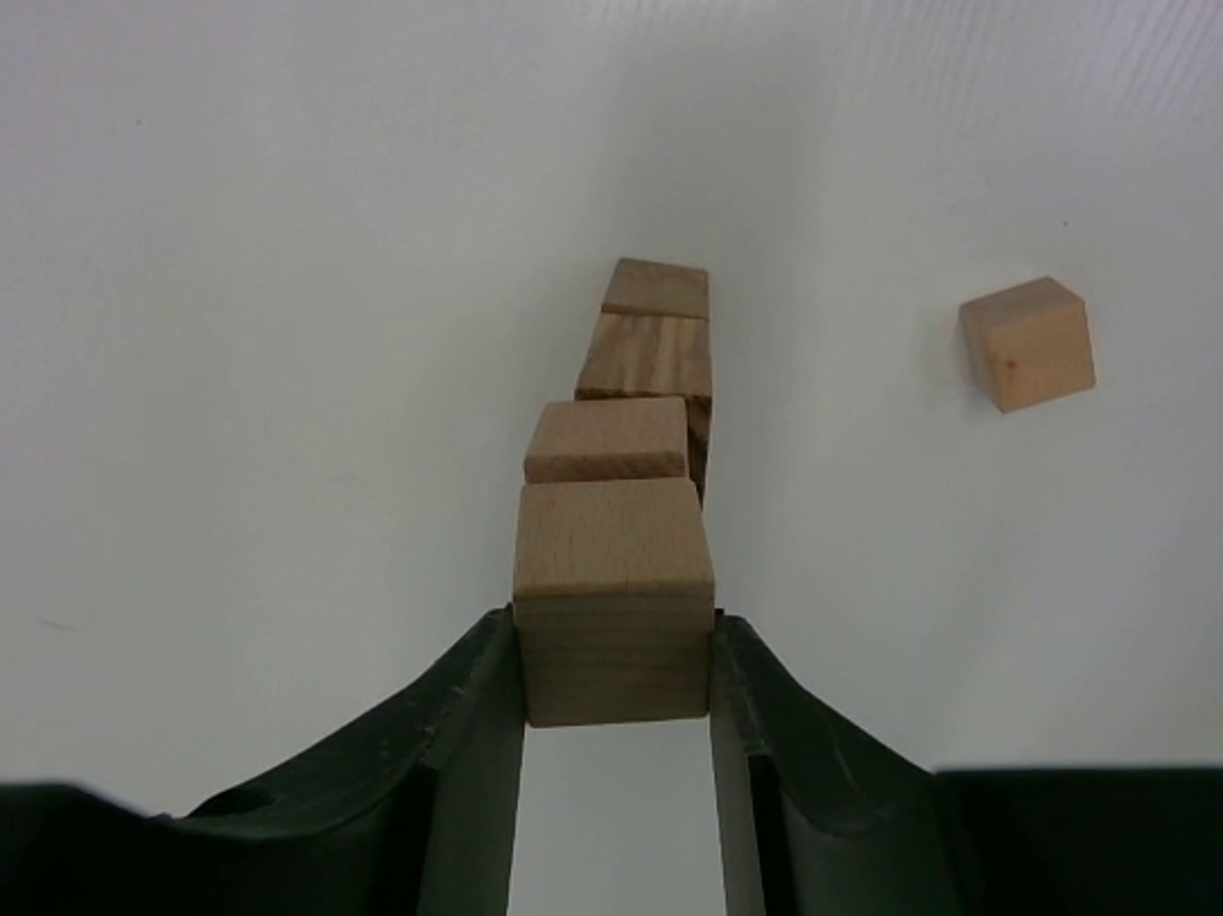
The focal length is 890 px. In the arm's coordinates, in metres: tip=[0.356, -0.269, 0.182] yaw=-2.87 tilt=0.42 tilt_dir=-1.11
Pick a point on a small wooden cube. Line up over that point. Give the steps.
Small wooden cube: at (643, 358)
Where the gripper would land: (619, 628)
Gap right in the image ≈ -0.002 m
Gap up in the image ≈ 0.025 m
Image right, in the arm's axes = (cos(yaw), sin(yaw)) = (cos(-2.87), sin(-2.87)) = (-0.963, -0.268)
Image up, in the arm's axes = (-sin(yaw), cos(yaw)) = (0.268, -0.963)
Move = gap right × image right + gap up × image up = -0.002 × (-0.963, -0.268) + 0.025 × (0.268, -0.963) = (0.009, -0.024) m
Target = tip + move = (0.356, -0.269) + (0.009, -0.024) = (0.365, -0.293) m
Length of the move = √(0.009² + (-0.024)²) = 0.026 m
Lined up before moving (within 0.02 m)? 0.026 ≥ 0.02, so no
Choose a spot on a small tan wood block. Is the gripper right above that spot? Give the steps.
Small tan wood block: at (1025, 331)
Where the gripper would land: (619, 628)
Gap right in the image ≈ 0.106 m
Gap up in the image ≈ 0.015 m
Image right, in the arm's axes = (cos(yaw), sin(yaw)) = (cos(-2.87), sin(-2.87)) = (-0.963, -0.268)
Image up, in the arm's axes = (-sin(yaw), cos(yaw)) = (0.268, -0.963)
Move = gap right × image right + gap up × image up = 0.106 × (-0.963, -0.268) + 0.015 × (0.268, -0.963) = (-0.098, -0.043) m
Target = tip + move = (0.356, -0.269) + (-0.098, -0.043) = (0.258, -0.312) m
Length of the move = √((-0.098)² + (-0.043)²) = 0.107 m
Lined up (within 0.02 m)? 0.107 ≥ 0.02, so no
